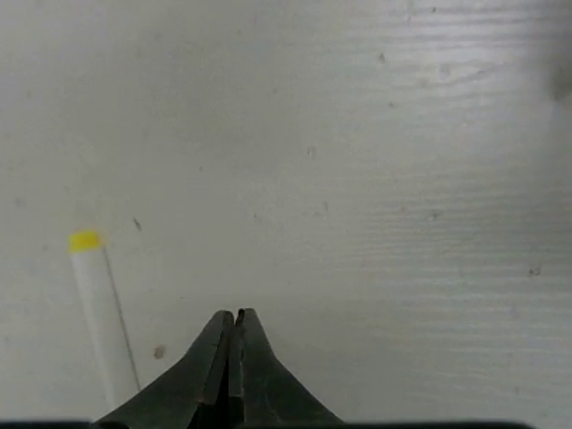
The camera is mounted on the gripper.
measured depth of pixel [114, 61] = 0.20 meters
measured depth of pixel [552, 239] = 0.18 meters
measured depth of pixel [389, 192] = 0.19 meters
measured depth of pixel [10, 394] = 0.21 meters
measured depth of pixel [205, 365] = 0.10 meters
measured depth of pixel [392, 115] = 0.19 meters
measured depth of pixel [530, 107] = 0.18 meters
